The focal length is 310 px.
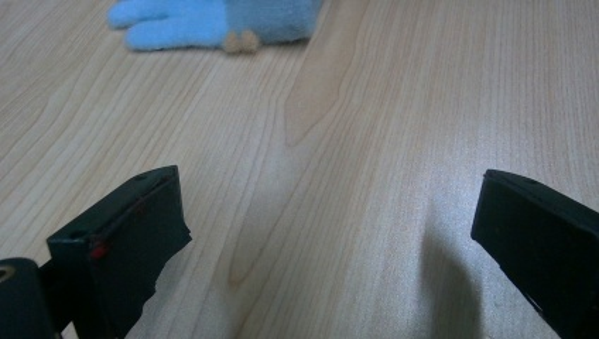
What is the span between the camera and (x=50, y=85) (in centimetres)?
16.3

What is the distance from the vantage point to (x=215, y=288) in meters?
0.106

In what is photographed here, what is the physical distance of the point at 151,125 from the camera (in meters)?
0.143

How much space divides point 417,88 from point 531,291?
0.097m

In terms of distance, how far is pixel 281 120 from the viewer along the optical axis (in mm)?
138

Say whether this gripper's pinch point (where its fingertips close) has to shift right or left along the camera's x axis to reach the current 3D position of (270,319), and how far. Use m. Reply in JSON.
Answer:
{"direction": "left", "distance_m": 0.019}

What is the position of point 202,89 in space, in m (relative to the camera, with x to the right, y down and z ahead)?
(-0.048, -0.040, 0.152)

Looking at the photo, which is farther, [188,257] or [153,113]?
[153,113]

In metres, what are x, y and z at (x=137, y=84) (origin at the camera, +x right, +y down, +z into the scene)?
(-0.084, -0.044, 0.158)

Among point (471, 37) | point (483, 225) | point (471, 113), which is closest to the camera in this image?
point (483, 225)

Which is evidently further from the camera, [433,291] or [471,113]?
[471,113]

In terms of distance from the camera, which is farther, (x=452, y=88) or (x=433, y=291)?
(x=452, y=88)

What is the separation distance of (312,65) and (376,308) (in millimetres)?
113

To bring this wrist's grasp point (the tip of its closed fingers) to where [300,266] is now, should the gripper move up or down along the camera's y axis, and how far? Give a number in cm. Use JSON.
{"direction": "down", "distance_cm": 2.6}

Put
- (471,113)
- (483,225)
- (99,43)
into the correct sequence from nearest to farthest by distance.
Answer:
(483,225) < (471,113) < (99,43)

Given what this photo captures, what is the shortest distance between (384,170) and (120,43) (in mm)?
164

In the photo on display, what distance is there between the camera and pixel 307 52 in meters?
0.158

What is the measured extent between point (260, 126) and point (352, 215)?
57 mm

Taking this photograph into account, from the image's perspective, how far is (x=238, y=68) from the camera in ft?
0.514

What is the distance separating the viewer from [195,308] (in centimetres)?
10.3

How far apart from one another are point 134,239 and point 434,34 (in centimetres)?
16.2

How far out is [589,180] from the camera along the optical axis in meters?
0.114

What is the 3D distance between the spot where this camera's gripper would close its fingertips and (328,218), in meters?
0.011

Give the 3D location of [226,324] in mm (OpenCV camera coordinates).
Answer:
(-24, 51, 100)

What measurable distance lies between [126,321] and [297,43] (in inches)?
5.65

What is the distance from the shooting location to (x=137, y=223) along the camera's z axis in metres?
0.069

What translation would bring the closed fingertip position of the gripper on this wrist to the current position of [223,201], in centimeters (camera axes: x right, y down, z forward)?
(-4.0, 0.5, 0.8)
